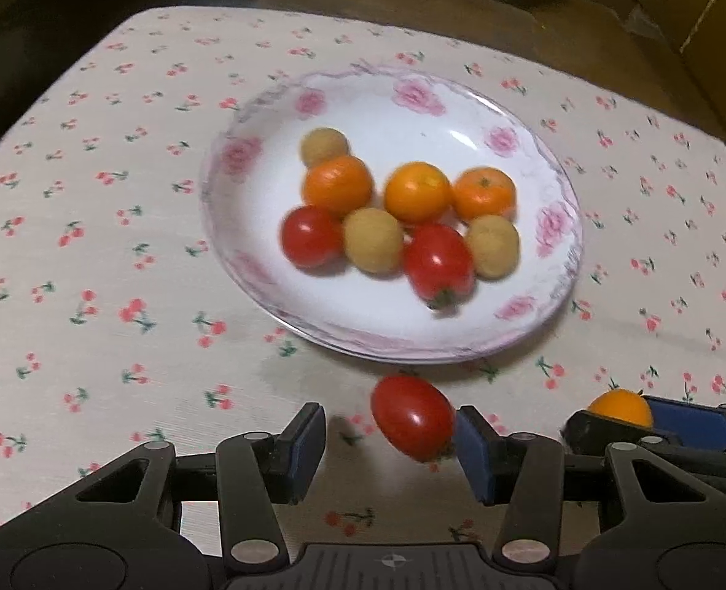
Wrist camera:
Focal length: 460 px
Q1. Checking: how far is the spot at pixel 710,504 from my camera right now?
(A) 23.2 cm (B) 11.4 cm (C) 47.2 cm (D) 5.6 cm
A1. D

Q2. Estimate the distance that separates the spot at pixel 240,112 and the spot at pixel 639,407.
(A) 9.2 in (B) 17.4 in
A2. A

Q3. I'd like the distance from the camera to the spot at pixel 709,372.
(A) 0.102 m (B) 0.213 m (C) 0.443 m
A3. B

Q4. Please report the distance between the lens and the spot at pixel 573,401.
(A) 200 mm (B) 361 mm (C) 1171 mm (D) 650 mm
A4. A

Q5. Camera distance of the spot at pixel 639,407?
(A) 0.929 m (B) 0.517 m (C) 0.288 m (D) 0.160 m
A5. D

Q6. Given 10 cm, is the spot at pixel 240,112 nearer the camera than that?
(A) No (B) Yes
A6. A

